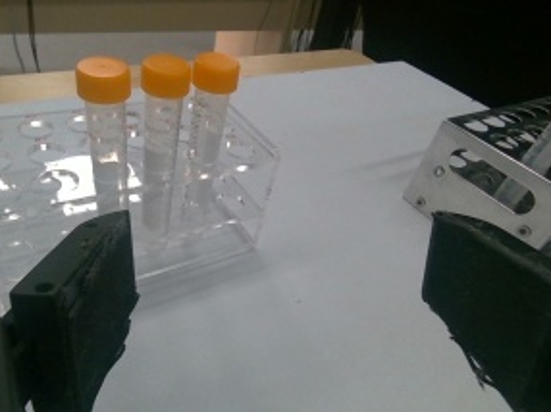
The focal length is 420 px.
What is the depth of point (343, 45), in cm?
151.9
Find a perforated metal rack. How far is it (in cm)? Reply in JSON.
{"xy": [482, 139], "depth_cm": 28.5}
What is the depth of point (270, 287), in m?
0.25
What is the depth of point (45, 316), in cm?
6.4
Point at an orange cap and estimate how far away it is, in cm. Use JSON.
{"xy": [164, 68], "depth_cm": 17.2}
